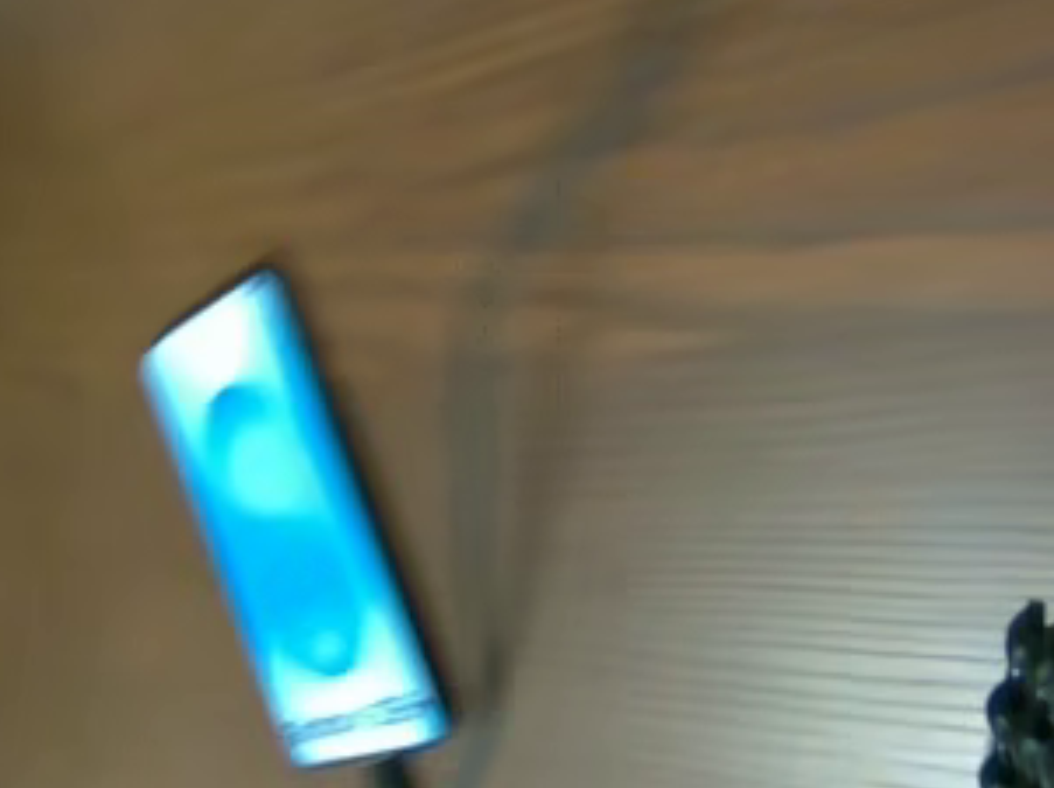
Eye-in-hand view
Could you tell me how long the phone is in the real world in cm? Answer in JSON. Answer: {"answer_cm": 15.8}
